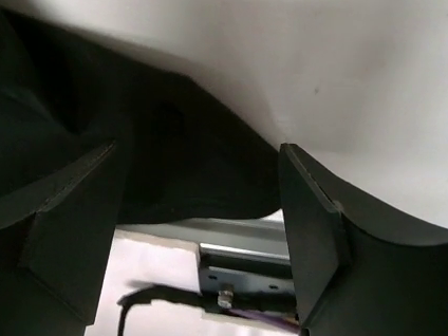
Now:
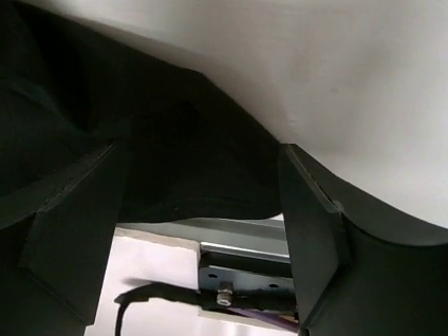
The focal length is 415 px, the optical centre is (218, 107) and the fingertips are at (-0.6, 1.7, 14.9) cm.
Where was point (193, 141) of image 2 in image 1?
[184, 142]
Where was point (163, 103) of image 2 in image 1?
[151, 105]
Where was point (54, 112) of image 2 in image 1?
[45, 116]
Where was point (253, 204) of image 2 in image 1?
[246, 204]
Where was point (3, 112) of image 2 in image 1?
[2, 116]
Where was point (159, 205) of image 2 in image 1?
[155, 206]
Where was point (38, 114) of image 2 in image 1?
[31, 118]
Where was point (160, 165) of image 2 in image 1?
[152, 165]
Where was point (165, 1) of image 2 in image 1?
[152, 6]
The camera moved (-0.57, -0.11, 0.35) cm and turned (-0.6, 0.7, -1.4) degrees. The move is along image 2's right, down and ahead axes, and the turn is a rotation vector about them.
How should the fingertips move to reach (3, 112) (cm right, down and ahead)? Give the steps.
Same point in image 1: (2, 116)
Lens distortion: small
With the camera's turn undone = (2, 116) rotated by (0.6, -0.7, 1.4) degrees = (-5, 106)
Parallax in x = -5 − 3 = -8 px, too small to triangulate
Estimated depth ≈ 16.9 cm
Right of the camera = (x − centre x) × depth / focal length = (3 − 218) × 16.9 / 415 = -8.8 cm
Down from the camera = (y − centre y) × depth / focal length = (112 − 107) × 16.9 / 415 = 0.2 cm
From the fingertips = (right, down, depth) − fingertips = (-8.8, 0.2, 16.9) − (-0.6, 1.7, 14.9) = (-8.2, -1.5, 2.0) cm
Between the fingers? no
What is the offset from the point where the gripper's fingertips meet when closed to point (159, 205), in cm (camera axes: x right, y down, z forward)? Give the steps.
Same point in image 1: (155, 206)
Lens distortion: small
With the camera's turn undone = (155, 206) rotated by (0.6, -0.7, 1.4) degrees = (148, 200)
Parallax in x = 148 − 159 = -11 px
Pixels from centre = 148 − 218 = -70 px
Depth = (focal length × move right − pixels from centre × move ahead) / parallax = (415 × (-0.57) − (-70) × 0.35) / (-11) = (-236.55 − (-24.5)) / (-11) = -212.05 / (-11) = 19.3 cm
Right of the camera = (x − centre x) × depth / focal length = (159 − 218) × 19.3 / 415 = -2.7 cm
Down from the camera = (y − centre y) × depth / focal length = (205 − 107) × 19.3 / 415 = 4.6 cm
From the fingertips = (right, down, depth) − fingertips = (-2.7, 4.6, 19.3) − (-0.6, 1.7, 14.9) = (-2.1, 2.9, 4.4) cm
Between the fingers? no
